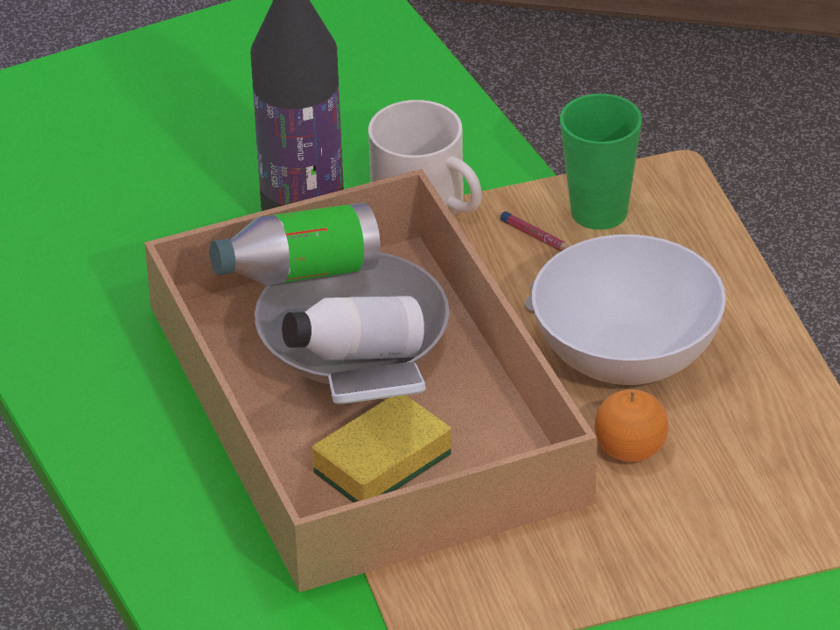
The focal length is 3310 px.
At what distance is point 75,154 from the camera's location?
309.5cm

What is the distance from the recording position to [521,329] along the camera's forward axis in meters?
2.777

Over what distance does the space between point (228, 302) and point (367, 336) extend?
179 mm

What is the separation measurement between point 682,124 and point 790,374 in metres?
1.613

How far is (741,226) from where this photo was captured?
9.813 feet

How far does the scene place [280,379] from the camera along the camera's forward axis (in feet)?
9.330

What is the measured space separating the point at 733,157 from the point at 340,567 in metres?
1.825

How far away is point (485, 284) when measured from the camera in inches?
111.56

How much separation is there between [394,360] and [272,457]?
0.152 meters

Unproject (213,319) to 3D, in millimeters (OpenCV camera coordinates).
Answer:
(-181, 4, 2904)

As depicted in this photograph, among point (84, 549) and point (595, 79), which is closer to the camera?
point (84, 549)

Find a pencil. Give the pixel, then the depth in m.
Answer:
[533,231], 2.979 m

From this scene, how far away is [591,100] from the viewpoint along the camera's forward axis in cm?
296.7

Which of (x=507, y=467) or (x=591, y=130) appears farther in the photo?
(x=591, y=130)

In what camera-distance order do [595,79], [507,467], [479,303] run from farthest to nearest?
[595,79], [479,303], [507,467]

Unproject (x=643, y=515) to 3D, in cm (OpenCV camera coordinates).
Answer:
(18.3, 16.5, 271.2)

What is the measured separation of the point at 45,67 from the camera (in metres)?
3.199

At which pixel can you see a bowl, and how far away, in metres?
(628,307), 2.895 metres

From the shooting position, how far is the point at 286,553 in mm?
2662
